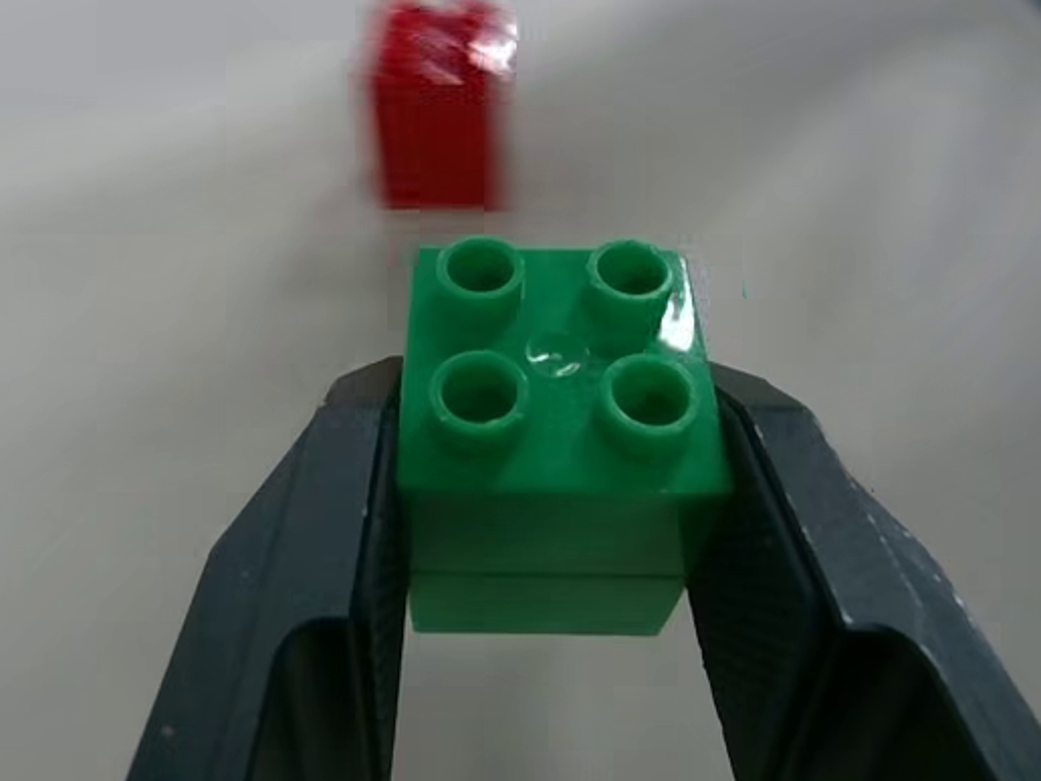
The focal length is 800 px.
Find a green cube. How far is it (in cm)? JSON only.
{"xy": [549, 432], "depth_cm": 7.8}
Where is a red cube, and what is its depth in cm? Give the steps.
Location: (436, 99)
Edge pixels: (441, 5), (441, 208)
Apparent size = 208 - 5 = 203 px
True size ~ 4.8 cm
Distance from the camera = focal length * true size / apparent size = 800 * 4.8 / 203 = 18.9 cm
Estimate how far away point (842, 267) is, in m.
0.18
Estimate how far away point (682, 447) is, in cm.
7.7
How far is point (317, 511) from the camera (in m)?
0.07
